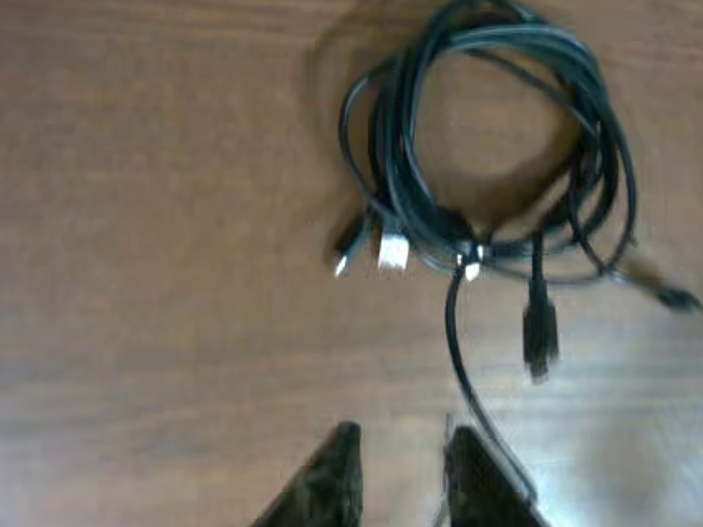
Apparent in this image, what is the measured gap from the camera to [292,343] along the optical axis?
23.7 centimetres

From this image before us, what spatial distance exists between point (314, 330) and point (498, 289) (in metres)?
0.086

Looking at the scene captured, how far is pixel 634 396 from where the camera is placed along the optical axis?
10.16 inches

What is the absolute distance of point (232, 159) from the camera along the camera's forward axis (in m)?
0.227

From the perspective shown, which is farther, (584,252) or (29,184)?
(584,252)

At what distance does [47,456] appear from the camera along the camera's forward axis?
0.231 meters

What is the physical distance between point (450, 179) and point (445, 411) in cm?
10.7

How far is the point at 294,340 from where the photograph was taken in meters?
0.237

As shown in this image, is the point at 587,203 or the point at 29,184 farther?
the point at 587,203

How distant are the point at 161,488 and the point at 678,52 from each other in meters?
0.312

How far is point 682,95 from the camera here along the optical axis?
0.248m

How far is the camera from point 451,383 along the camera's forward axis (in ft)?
0.809

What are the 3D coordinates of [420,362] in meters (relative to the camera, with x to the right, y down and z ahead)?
(0.032, 0.045, 0.244)

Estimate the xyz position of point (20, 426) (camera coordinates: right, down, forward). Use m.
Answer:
(-0.129, 0.065, 0.229)

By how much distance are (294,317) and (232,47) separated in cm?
11.4

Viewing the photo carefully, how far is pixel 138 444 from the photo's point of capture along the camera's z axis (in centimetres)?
23.4

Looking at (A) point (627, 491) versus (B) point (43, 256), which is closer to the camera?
(B) point (43, 256)

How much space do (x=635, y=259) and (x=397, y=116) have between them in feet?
0.458

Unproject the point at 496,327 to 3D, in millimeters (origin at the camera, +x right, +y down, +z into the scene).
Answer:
(68, 30, 246)

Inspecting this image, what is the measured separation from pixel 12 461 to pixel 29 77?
0.150 meters

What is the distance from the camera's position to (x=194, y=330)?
0.232m
